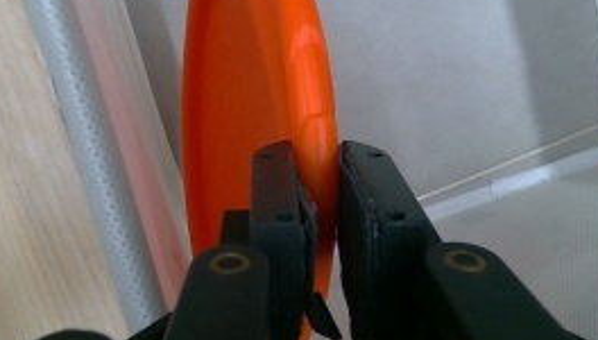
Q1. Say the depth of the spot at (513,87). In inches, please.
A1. approximately 11.7 in

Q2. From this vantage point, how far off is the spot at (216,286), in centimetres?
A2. approximately 6.5 cm

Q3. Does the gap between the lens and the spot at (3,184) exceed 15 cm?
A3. yep

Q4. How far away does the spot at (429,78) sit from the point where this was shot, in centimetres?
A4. approximately 28.7 cm

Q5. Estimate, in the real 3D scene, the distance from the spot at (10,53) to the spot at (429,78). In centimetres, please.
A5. approximately 22.7 cm

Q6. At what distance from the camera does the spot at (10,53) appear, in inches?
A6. approximately 9.5 in

